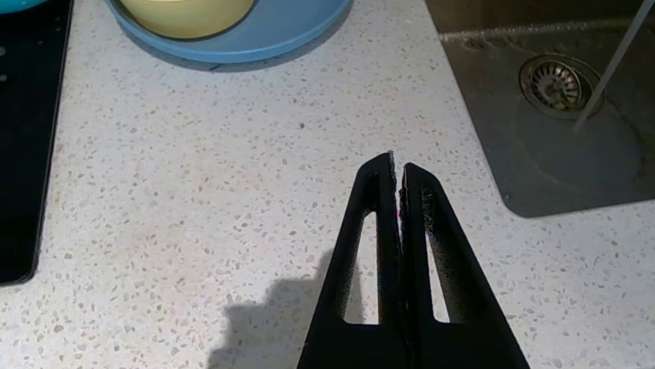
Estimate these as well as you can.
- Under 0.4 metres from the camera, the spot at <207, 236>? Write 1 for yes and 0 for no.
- 1
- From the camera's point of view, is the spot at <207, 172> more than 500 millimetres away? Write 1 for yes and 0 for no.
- 0
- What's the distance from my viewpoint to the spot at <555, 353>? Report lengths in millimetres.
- Relative to the camera, the spot at <555, 353> sits at a depth of 263 millimetres.
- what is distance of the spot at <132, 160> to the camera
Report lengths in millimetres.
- The spot at <132, 160> has a depth from the camera of 325 millimetres.
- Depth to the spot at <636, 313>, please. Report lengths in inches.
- The distance between the lens and the spot at <636, 313> is 10.8 inches.
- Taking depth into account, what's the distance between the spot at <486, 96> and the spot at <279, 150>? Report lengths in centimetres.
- As the crow flies, the spot at <486, 96> to the spot at <279, 150> is 39.4 centimetres.
